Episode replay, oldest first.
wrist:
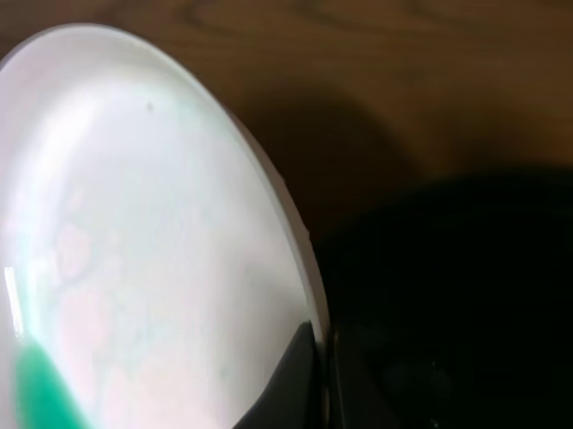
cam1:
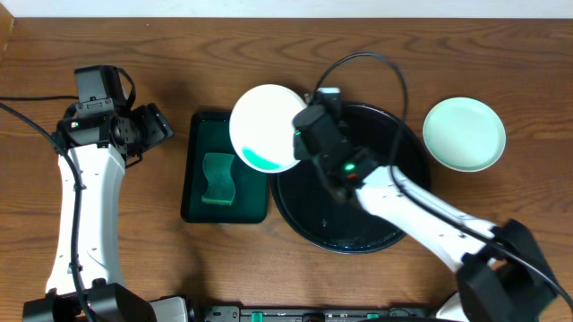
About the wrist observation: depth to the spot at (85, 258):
17.8 centimetres
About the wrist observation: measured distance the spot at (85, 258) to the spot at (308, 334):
13.3 centimetres
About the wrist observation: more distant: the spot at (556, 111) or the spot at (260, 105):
the spot at (260, 105)
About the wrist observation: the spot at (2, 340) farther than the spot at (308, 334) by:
10.2 centimetres
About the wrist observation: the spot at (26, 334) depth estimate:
18.9 centimetres
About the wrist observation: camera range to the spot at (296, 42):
31.9 centimetres
